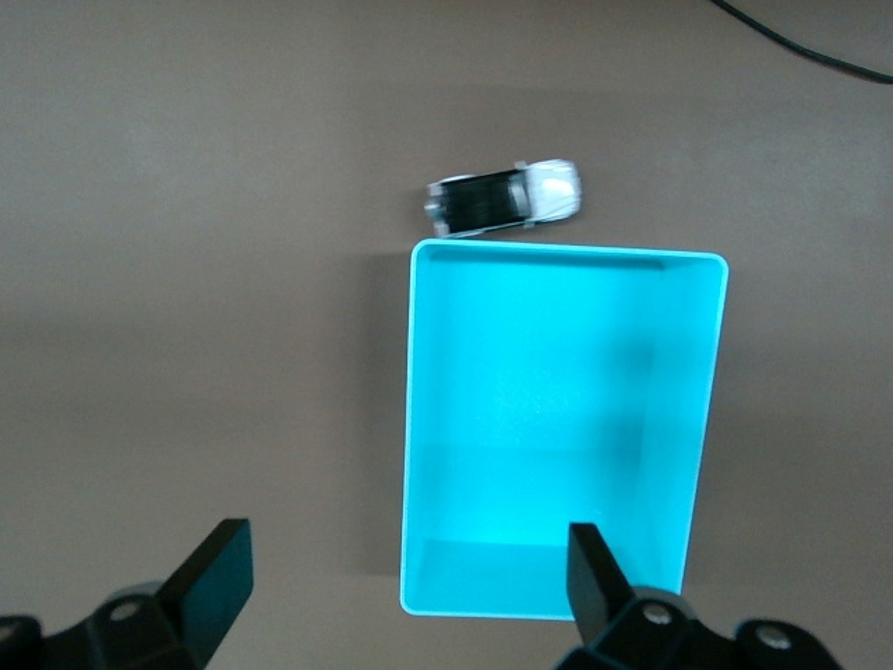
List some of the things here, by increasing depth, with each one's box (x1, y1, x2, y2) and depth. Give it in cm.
- silver toy car: [424, 159, 580, 237]; 47.2 cm
- blue plastic bin: [400, 240, 728, 620]; 51.5 cm

